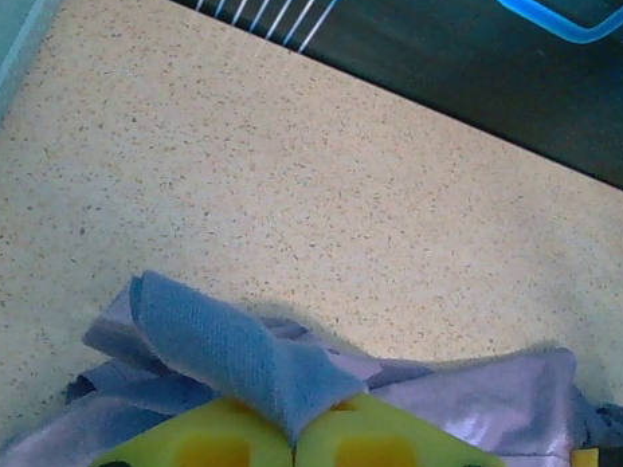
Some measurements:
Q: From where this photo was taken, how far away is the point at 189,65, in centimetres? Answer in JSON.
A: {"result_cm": 45.8}
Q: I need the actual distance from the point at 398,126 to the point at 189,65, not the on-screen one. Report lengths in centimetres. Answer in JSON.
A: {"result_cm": 22.6}
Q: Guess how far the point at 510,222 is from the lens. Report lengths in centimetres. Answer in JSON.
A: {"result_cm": 58.6}
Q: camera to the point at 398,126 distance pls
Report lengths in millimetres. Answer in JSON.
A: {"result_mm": 557}
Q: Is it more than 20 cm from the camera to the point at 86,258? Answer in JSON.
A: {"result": true}
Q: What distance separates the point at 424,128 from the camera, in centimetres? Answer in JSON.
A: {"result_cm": 57.5}
